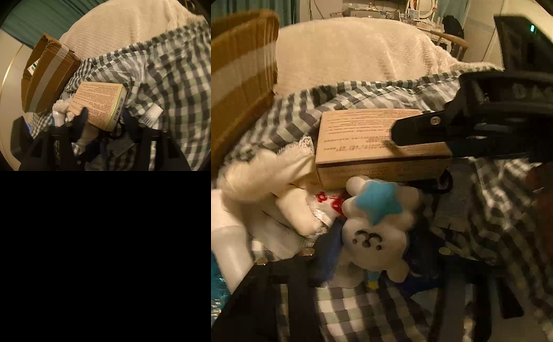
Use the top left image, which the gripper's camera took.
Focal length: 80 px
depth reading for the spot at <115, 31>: 0.199 meters.
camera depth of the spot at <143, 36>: 0.153 meters.
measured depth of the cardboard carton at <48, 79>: 0.202 meters.
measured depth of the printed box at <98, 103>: 0.124 meters.
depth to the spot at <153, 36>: 0.141 meters.
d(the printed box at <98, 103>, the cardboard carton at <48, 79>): 0.187 meters.
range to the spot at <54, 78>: 0.221 meters.
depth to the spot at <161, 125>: 0.086 meters.
